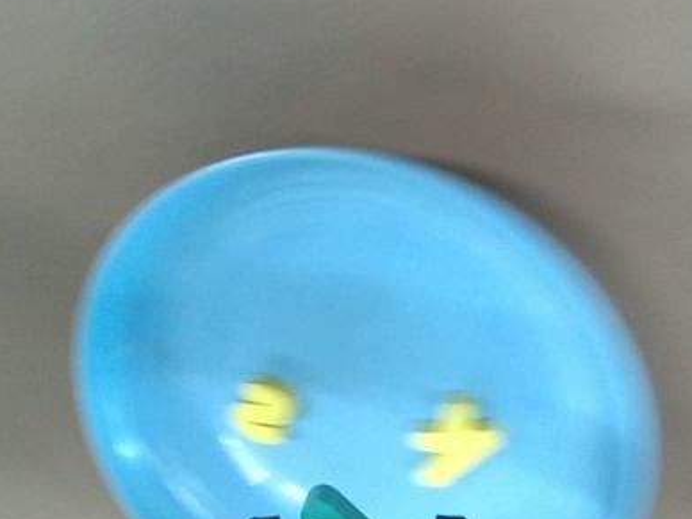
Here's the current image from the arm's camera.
Query: which is deeper the point at [568, 163] or the blue plate near [182, 305]
Result: the blue plate near [182, 305]
Query: What is the distance between the camera and the point at [354, 425] (cm)?
Result: approx. 24.6 cm
Query: Which one is deeper in the image, the point at [355, 86] or the point at [236, 309]?
Result: the point at [236, 309]
